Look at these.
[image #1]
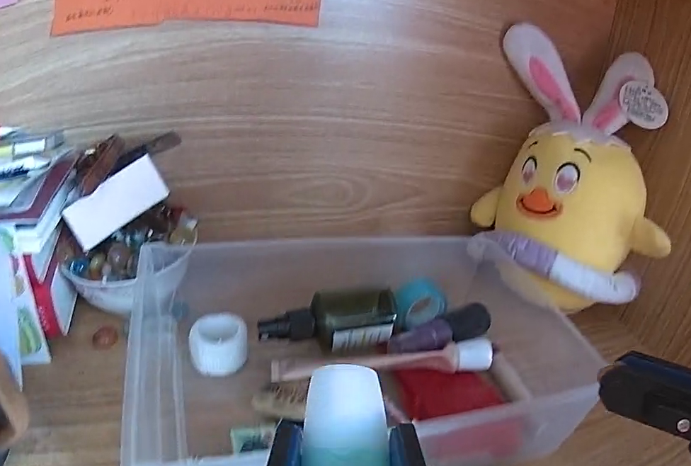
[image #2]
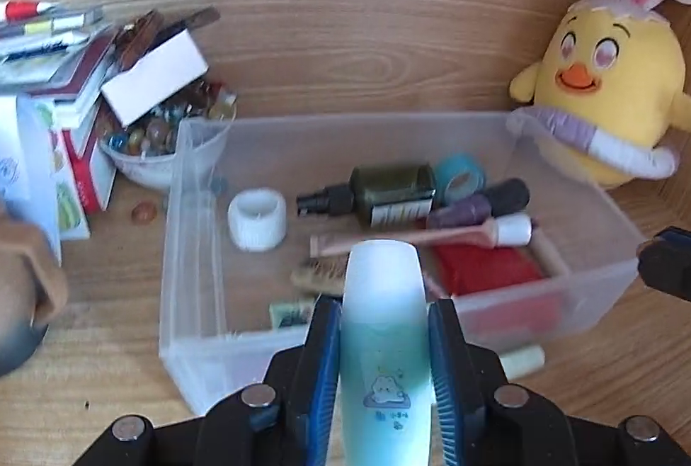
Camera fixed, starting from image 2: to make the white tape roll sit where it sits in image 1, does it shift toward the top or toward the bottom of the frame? toward the bottom
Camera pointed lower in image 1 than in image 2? no
